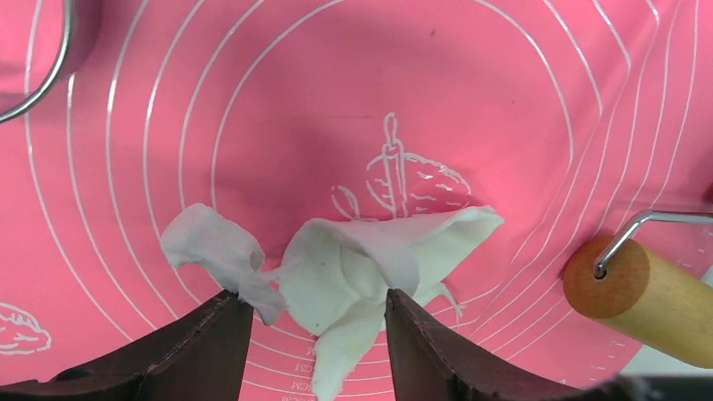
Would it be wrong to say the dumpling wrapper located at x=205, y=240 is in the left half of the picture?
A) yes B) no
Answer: B
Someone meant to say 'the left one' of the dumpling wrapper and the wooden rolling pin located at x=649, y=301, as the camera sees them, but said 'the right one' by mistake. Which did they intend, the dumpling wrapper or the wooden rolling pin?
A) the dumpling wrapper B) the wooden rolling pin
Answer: A
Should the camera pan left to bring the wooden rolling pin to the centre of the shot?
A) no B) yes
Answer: A
